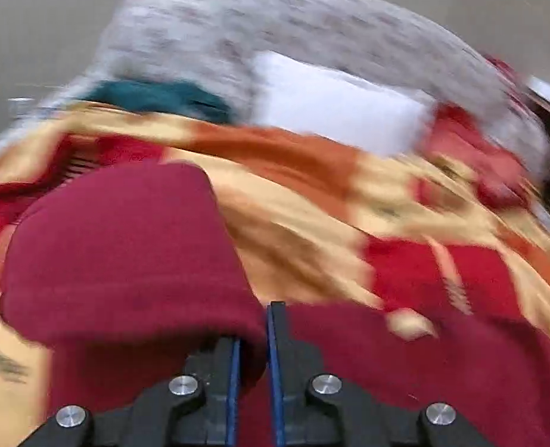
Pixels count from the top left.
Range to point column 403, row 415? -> 7.1 centimeters
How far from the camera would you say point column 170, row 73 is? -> 76.8 centimeters
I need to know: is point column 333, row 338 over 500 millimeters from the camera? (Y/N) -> N
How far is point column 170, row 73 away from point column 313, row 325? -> 70.2 centimeters
